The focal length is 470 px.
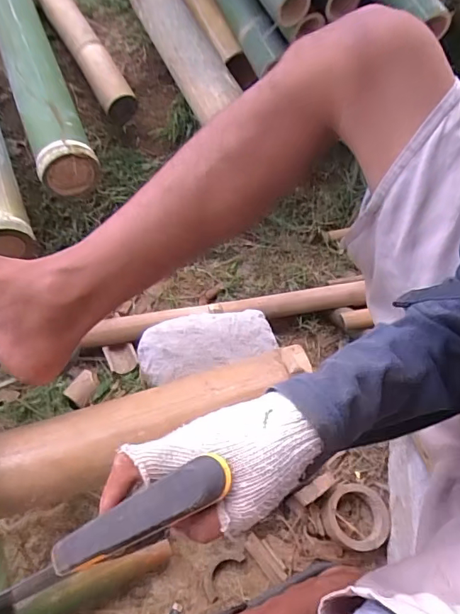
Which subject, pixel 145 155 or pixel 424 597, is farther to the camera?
pixel 145 155

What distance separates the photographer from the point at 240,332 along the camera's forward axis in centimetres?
65.3

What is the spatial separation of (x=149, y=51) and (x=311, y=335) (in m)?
0.64

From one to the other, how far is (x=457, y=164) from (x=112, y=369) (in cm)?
51.6

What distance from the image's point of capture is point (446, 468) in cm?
44.9

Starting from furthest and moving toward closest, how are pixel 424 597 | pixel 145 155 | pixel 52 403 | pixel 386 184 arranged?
pixel 145 155 → pixel 52 403 → pixel 386 184 → pixel 424 597

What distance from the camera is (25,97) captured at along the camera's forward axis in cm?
66.8

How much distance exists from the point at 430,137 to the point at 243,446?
0.32 meters

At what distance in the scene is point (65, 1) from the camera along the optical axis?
2.992ft

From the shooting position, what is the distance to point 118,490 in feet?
1.02

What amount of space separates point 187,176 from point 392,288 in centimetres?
23.5

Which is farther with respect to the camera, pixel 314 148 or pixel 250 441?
pixel 314 148

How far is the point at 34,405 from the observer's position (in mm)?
664

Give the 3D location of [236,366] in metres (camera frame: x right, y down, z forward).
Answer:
(0.008, 0.071, 0.556)

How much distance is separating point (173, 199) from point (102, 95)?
49.8cm

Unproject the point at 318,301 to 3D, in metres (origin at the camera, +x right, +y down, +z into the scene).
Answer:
(0.141, -0.009, 0.752)

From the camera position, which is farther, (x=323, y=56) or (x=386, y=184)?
(x=386, y=184)

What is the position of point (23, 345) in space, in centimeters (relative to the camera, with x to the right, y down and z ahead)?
(-19.7, 3.7, 44.4)

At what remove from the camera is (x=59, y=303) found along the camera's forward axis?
0.44m

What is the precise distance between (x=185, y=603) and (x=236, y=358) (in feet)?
1.00

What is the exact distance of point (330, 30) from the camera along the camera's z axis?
0.43 meters

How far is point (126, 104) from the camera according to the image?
0.82 m

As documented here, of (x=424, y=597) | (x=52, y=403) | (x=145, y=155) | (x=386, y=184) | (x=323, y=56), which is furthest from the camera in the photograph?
(x=145, y=155)
